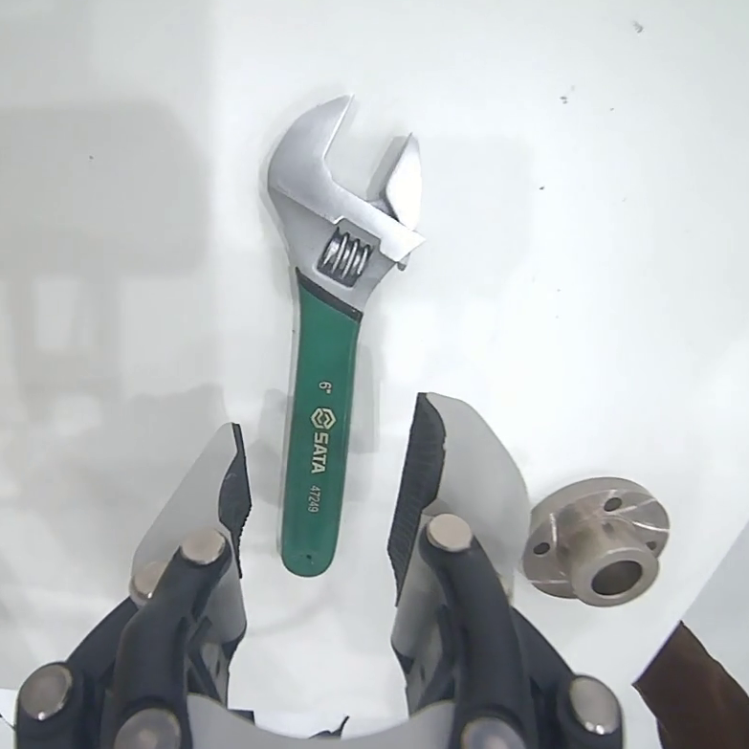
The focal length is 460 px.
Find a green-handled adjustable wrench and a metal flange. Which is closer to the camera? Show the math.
Green-handled adjustable wrench: pixel (341, 240), depth: about 12.0 cm
Metal flange: pixel (597, 538), depth: about 15.7 cm
Comparison: 12.0 < 15.7
Closer to the camera: green-handled adjustable wrench
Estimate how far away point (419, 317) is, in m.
0.137
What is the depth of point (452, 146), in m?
0.115
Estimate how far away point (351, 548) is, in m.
0.184
